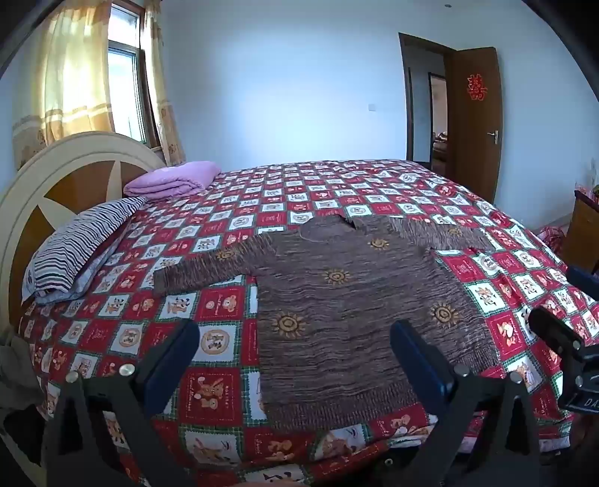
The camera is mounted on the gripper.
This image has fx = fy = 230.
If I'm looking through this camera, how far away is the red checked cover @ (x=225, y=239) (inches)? About 25.3 in
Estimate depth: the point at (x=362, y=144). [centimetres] About 217.8 cm
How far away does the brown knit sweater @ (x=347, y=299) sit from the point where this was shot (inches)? About 15.6 in
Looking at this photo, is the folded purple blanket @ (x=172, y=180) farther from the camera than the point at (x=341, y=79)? No
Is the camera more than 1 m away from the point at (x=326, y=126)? Yes
